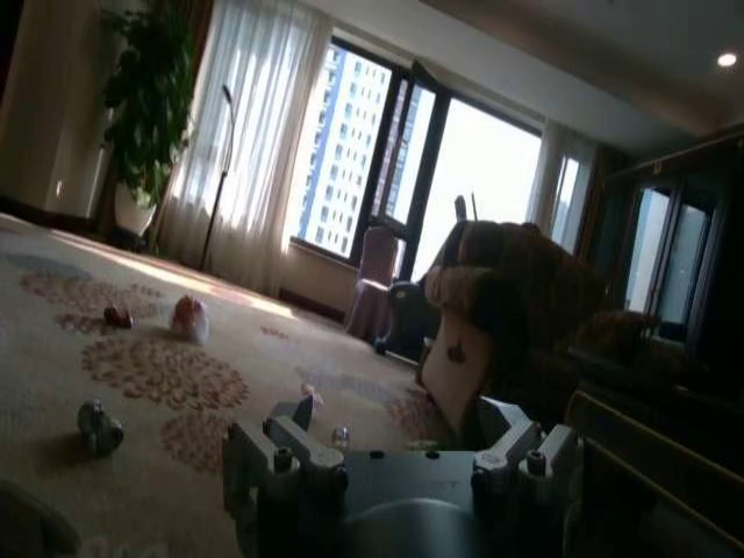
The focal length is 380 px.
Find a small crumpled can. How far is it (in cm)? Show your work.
Position in the image: (100, 426)
Endpoints: (79, 409), (115, 447)
Apparent span = √((115 - 79)² + (447 - 409)²) = 52 px
True span ≈ 12.3 cm
Depth = focal length × true span / apparent span = 380 × 12.3 / 52 = 89.9 cm
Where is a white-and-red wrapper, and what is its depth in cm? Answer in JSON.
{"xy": [187, 316], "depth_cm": 176.6}
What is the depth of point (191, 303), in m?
1.787
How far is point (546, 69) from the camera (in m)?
3.298
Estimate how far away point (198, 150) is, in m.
3.921
